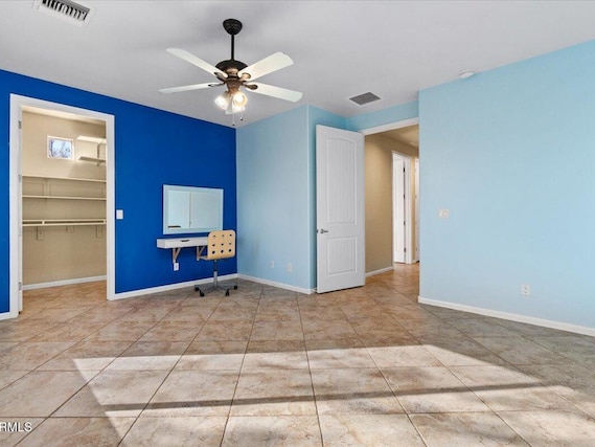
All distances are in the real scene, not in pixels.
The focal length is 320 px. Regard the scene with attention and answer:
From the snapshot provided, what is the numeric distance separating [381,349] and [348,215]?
8.13ft

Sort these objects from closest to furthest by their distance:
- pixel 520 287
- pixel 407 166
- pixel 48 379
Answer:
pixel 48 379, pixel 520 287, pixel 407 166

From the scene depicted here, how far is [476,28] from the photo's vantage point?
2.69 metres

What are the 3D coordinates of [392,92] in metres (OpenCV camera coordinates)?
(1.21, -1.66, 4.06)

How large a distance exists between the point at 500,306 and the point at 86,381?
380 cm

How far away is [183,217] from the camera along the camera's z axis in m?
4.96

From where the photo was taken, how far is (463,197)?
365 centimetres

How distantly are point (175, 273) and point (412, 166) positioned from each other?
5731 mm

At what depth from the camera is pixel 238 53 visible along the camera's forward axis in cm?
306

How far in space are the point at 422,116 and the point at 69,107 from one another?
4.33 m

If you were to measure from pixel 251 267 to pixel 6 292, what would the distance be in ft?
10.3

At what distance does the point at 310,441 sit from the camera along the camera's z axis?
5.03ft

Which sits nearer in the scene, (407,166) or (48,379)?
(48,379)

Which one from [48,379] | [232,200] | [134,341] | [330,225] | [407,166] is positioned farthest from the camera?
[407,166]

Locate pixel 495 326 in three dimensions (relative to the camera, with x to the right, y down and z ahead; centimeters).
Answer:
(193, 100, 315)

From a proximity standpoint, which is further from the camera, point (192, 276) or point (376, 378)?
point (192, 276)

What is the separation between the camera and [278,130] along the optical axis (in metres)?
4.93

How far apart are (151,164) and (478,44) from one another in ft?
13.9

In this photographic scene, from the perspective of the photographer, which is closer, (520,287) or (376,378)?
(376,378)

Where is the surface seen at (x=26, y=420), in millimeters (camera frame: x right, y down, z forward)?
(-1457, 1057, 1671)

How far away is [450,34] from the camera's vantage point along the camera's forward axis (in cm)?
276

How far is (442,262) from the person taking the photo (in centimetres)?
382

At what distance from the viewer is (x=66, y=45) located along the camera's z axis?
9.39 feet
